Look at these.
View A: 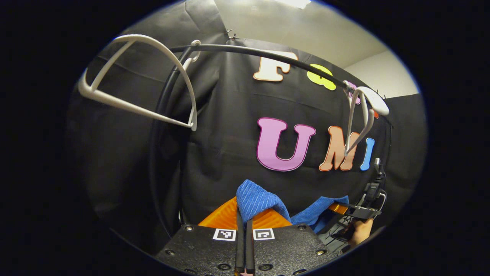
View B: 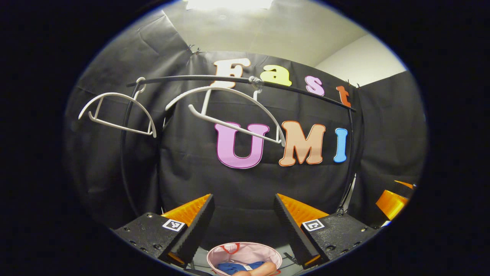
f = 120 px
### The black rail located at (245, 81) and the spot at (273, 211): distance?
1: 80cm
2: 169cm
1

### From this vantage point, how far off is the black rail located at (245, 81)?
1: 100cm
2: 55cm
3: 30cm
3

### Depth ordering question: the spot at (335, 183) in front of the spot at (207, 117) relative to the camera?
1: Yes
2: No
2

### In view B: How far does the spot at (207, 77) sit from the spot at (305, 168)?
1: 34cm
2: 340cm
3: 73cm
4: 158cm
3

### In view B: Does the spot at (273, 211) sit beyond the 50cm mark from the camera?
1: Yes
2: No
1

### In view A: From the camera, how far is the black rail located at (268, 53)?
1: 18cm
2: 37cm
1

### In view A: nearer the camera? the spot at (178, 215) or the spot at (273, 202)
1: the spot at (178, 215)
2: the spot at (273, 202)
2

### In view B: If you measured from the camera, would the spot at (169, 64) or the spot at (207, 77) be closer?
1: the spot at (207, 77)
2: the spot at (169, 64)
1

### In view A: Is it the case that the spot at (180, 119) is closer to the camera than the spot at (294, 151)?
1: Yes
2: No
1

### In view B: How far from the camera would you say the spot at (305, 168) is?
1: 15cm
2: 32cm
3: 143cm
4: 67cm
4

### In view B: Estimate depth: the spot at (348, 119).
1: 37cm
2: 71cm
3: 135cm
2

